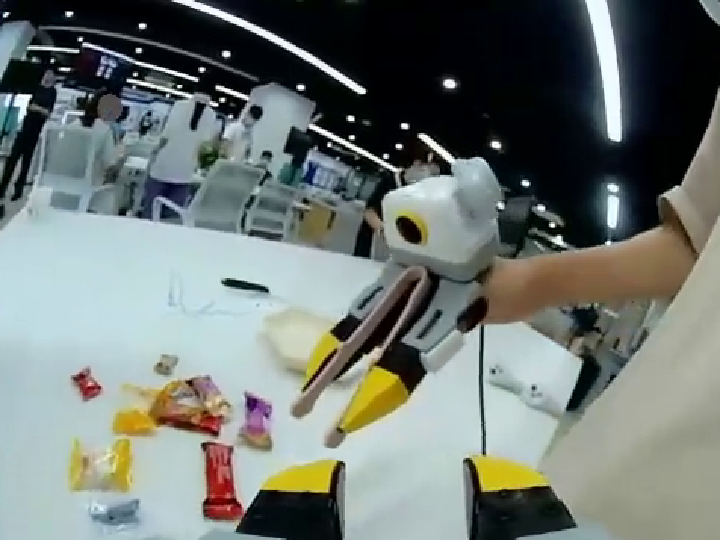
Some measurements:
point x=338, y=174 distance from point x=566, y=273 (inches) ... 229.7
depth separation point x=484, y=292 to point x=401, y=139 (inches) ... 206.0
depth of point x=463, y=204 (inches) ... 7.9
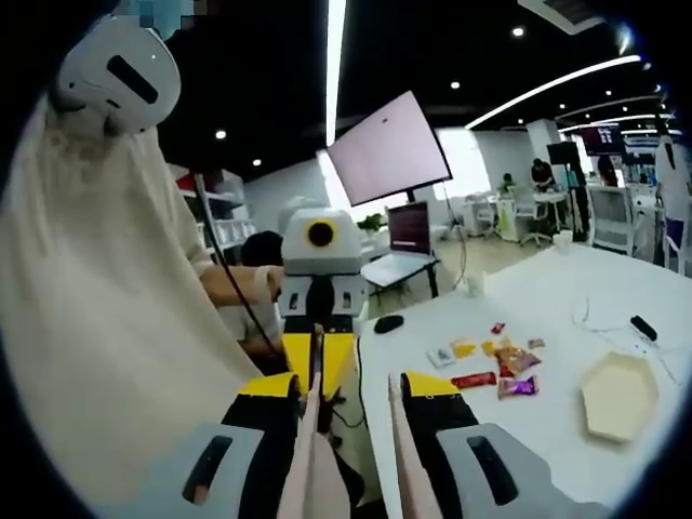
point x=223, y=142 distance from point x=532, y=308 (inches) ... 162.4
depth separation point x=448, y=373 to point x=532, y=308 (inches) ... 2.8
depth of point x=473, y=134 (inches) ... 172.3
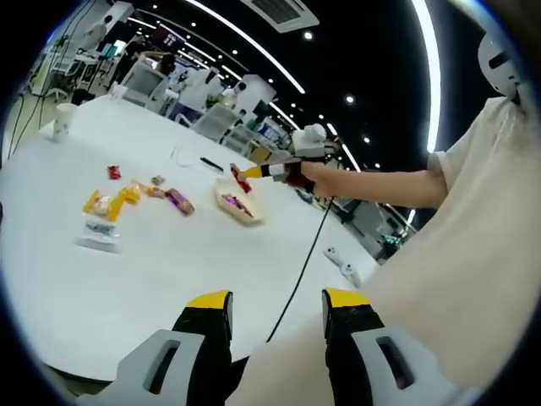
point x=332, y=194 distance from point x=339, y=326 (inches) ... 13.4
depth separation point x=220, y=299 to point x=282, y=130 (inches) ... 192.3
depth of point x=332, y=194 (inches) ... 14.9
